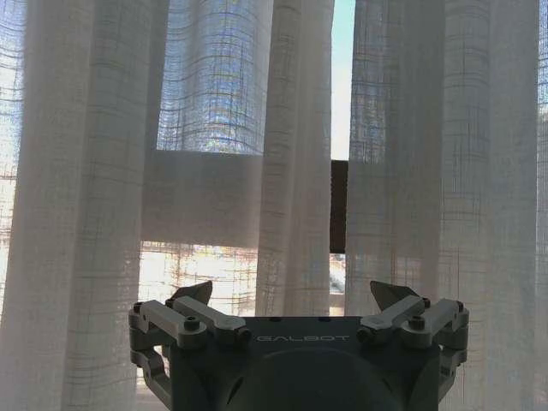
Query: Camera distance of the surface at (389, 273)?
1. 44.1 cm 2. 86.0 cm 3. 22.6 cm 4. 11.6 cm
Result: 1.
